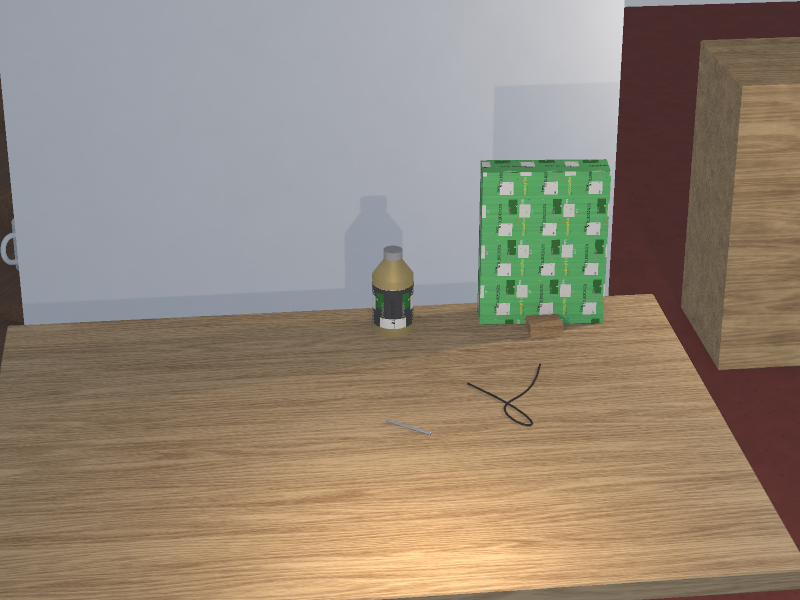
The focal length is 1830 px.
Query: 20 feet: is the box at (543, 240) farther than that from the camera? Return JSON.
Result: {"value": false}
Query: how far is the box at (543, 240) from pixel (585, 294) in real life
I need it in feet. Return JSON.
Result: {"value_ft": 0.4}
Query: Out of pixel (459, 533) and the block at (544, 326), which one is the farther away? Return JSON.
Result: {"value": "block at (544, 326)"}
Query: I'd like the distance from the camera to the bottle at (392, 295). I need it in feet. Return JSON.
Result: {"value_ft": 9.3}
